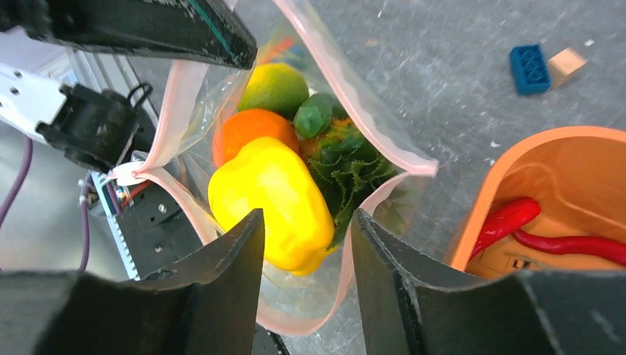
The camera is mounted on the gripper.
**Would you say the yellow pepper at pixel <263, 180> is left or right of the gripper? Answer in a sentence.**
The answer is left.

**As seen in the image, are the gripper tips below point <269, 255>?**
No.

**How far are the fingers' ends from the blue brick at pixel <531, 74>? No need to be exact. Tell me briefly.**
About 0.41 metres from the blue brick at pixel <531, 74>.

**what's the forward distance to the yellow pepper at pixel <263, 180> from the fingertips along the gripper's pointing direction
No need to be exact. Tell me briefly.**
About 0.04 metres along the axis.

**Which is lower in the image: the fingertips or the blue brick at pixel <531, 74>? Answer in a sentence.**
The fingertips are lower in the image.

